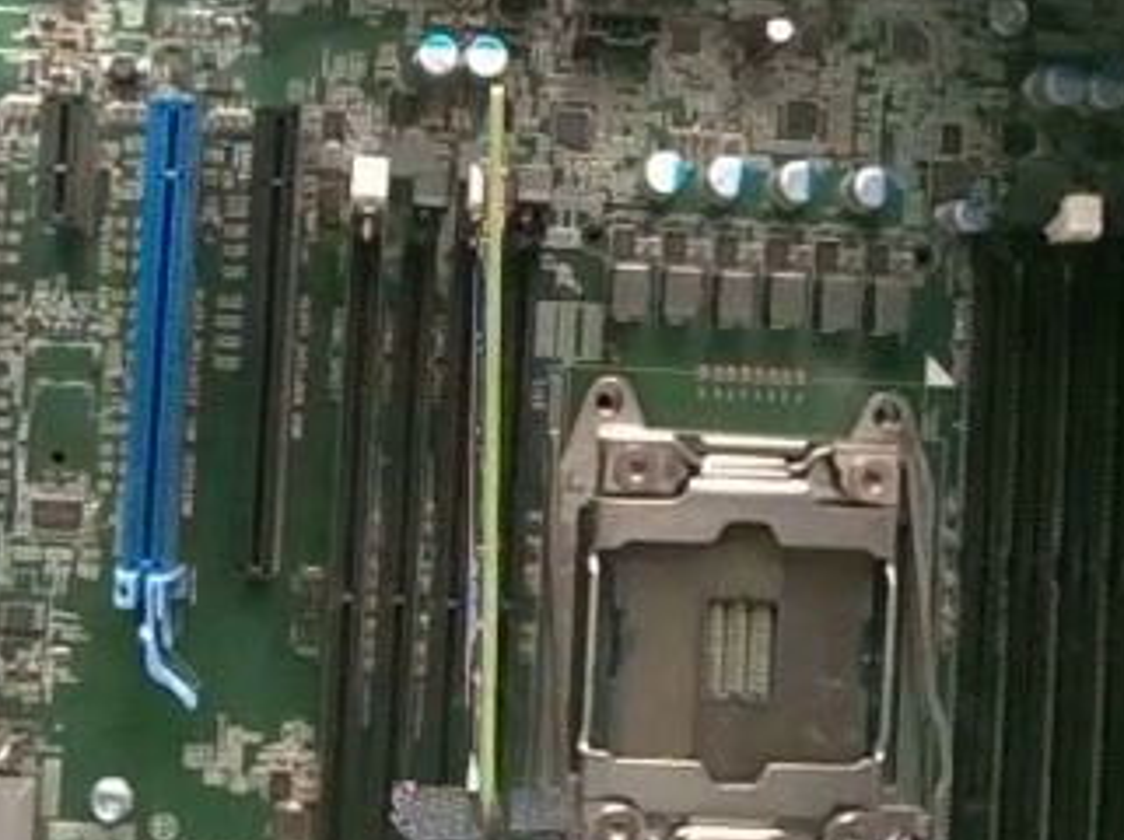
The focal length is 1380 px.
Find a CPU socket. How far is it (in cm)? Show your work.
Position in the image: (726, 565)
Endpoints: (567, 651), (903, 639)
Apparent size = sqrt((903 - 567)**2 + (651 - 639)**2) = 336 px
Physical size ~ 6.5 cm
Depth = focal length * physical size / apparent size = 1380 * 6.5 / 336 = 26.7 cm
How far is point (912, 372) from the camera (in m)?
0.276
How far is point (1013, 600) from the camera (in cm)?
27.2
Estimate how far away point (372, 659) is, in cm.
26.8
